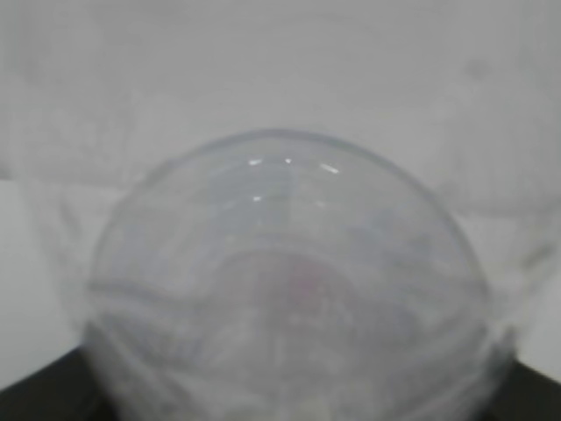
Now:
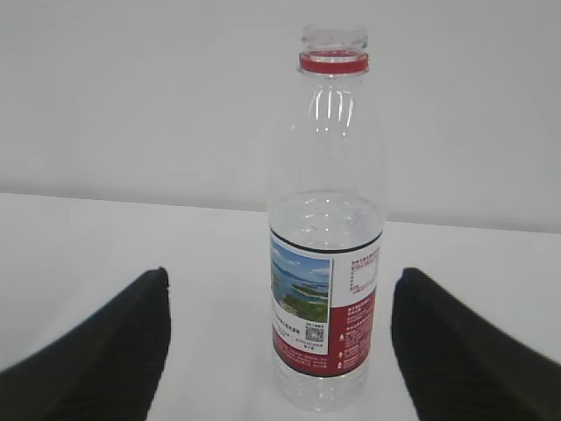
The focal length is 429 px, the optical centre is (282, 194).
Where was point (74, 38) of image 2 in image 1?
out of view
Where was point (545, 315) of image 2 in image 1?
out of view
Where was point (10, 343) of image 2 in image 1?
out of view
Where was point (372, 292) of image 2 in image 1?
out of view
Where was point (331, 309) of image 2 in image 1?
out of view
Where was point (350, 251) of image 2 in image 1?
out of view
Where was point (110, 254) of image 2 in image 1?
out of view
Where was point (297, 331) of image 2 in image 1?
out of view
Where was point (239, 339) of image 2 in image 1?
out of view
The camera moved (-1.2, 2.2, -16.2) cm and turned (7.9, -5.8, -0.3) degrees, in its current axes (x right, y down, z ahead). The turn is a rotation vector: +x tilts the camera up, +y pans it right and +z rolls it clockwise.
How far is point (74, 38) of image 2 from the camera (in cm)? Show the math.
Same point in image 1: out of view, so can't triangulate
Estimated depth ~ 45.3 cm
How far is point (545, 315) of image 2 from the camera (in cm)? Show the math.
Same point in image 1: out of view, so can't triangulate
Estimated depth ~ 34.2 cm
